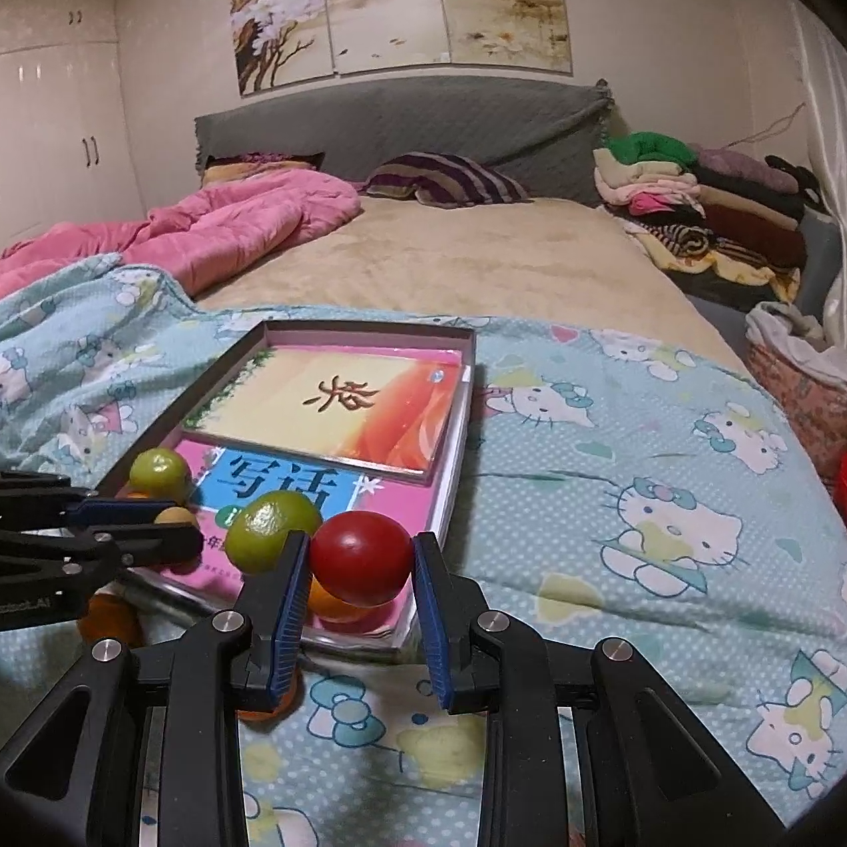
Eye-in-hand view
Q1. How wide must the gripper open to fit around the glossy red round fruit seen at (359, 553)? In inches, please. Tell me briefly.
A1. Maybe 1.1 in.

Q2. Please tell me whether the Hello Kitty quilt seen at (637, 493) or the glossy red round fruit seen at (359, 553) is farther from the camera. Tell me briefly.
A2. The Hello Kitty quilt, I'd say.

Q3. Let me know the depth of the green fruit seen at (260, 529). In inches, please. Tell me briefly.
A3. The depth is 7.8 in.

